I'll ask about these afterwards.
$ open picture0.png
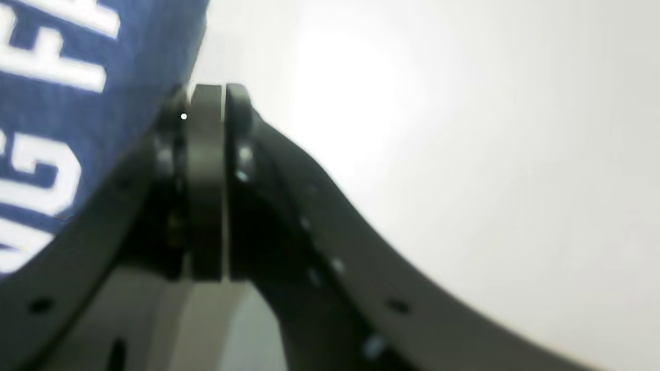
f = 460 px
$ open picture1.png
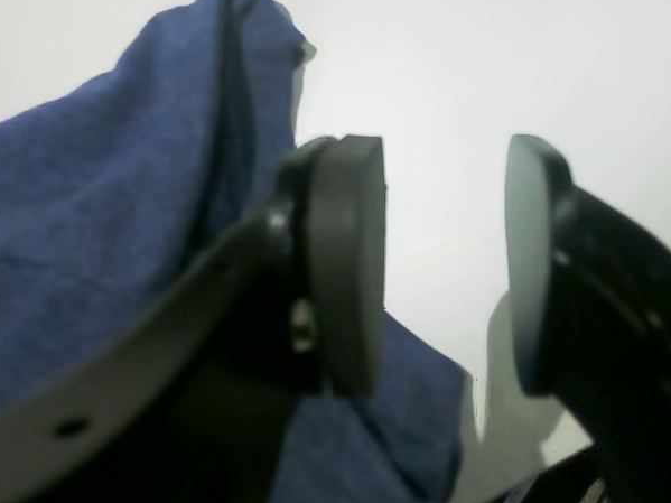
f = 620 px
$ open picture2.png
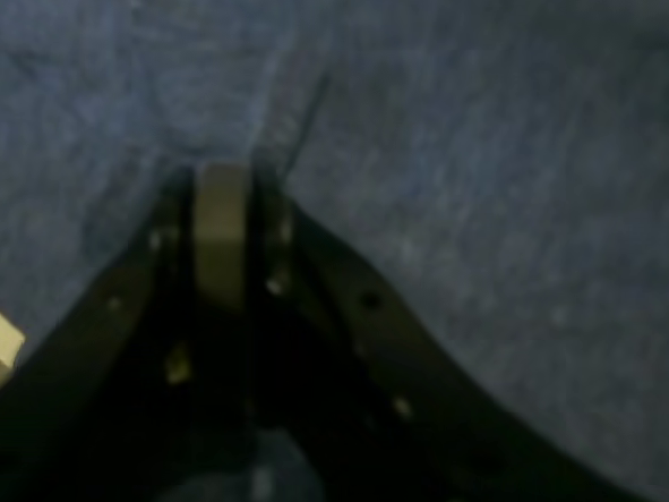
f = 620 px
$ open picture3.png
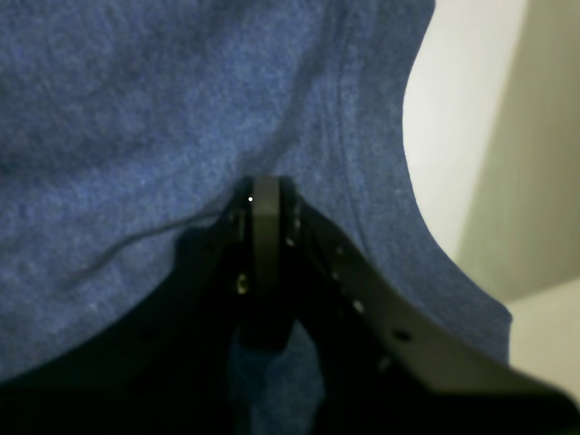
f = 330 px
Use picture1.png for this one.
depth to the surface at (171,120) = 21.8 cm
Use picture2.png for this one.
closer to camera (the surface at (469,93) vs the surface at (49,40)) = the surface at (469,93)
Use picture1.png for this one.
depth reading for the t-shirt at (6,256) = 22.1 cm
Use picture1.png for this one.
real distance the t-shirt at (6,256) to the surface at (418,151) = 13.4 cm
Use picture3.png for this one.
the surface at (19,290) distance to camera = 9.9 cm
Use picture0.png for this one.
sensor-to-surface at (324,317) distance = 7.1 cm
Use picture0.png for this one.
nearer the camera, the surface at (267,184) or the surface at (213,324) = the surface at (267,184)
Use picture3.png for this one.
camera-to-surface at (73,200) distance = 10.3 cm
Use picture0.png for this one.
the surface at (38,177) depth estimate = 12.8 cm
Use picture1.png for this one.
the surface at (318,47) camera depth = 23.3 cm
